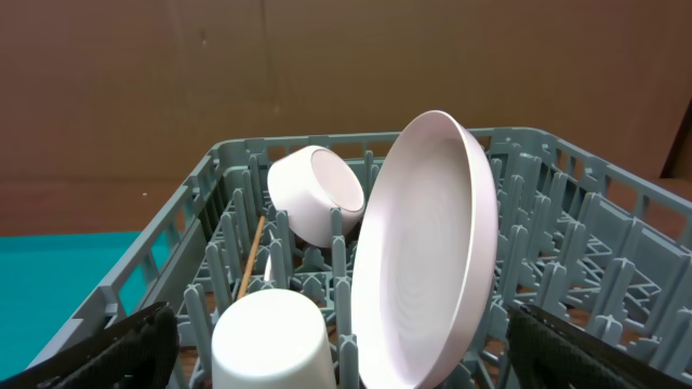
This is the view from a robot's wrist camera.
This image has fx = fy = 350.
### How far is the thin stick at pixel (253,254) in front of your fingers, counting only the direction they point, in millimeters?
Roughly 255 millimeters

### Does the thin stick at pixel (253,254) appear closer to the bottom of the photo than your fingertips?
No

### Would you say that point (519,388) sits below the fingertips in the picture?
Yes

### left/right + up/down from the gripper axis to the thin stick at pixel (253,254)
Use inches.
Left: 4.0 inches, down: 6.1 inches

